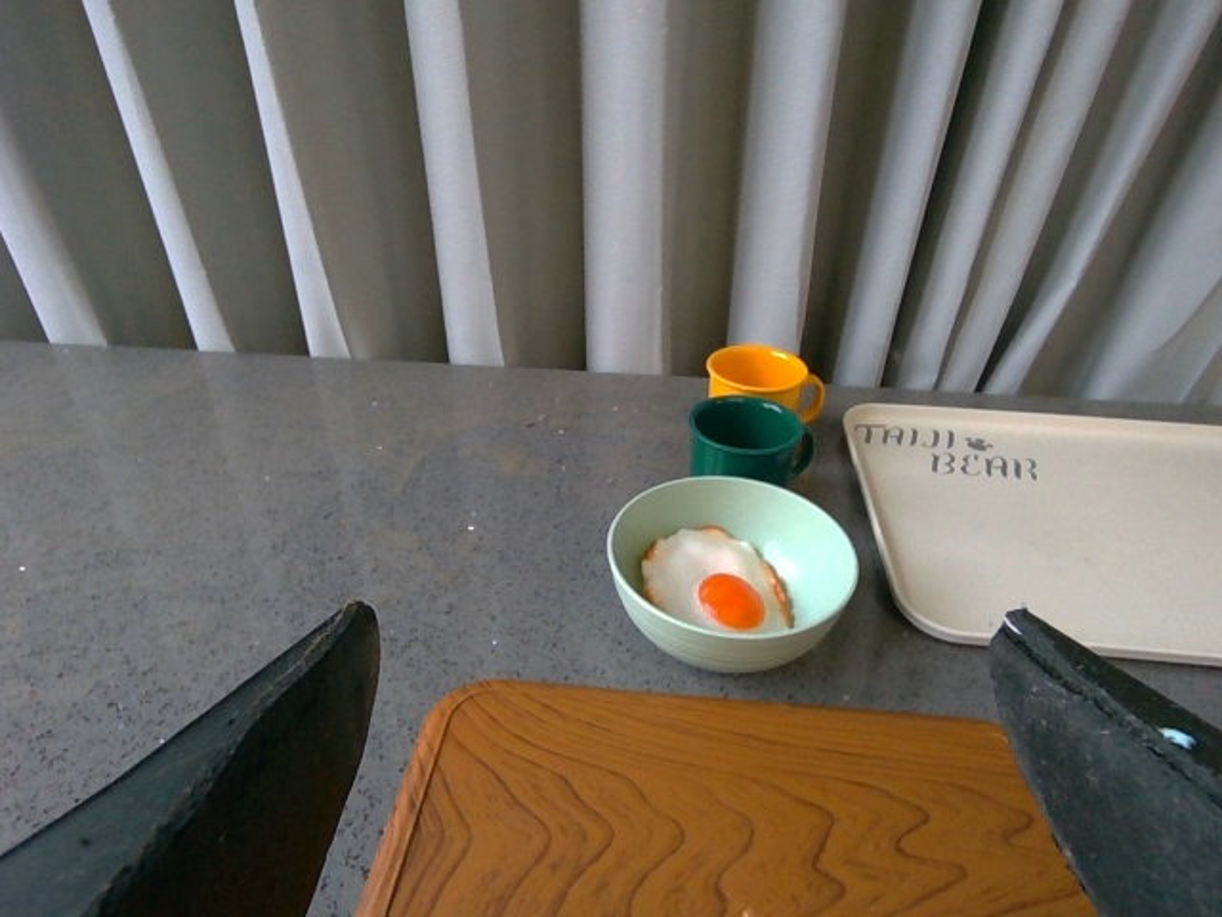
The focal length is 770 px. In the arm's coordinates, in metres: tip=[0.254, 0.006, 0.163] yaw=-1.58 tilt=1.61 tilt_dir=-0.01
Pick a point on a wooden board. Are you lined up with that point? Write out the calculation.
Wooden board: at (726, 805)
Spot straight below the gripper: below the image
Error right in the image ≈ 0.046 m
Error up in the image ≈ 0.134 m
Image right, in the arm's axes = (cos(yaw), sin(yaw)) = (cos(-1.58), sin(-1.58)) = (-0.009, -1.000)
Image up, in the arm's axes = (-sin(yaw), cos(yaw)) = (1.000, -0.009)
Move = error right × image right + error up × image up = 0.046 × (-0.009, -1.000) + 0.134 × (1.000, -0.009) = (0.134, -0.047) m
Target = tip + move = (0.254, 0.006) + (0.134, -0.047) = (0.388, -0.041) m
Length of the move = √(0.134² + (-0.047)²) = 0.142 m
Lined up (within 0.02 m)? 0.142 ≥ 0.02, so no
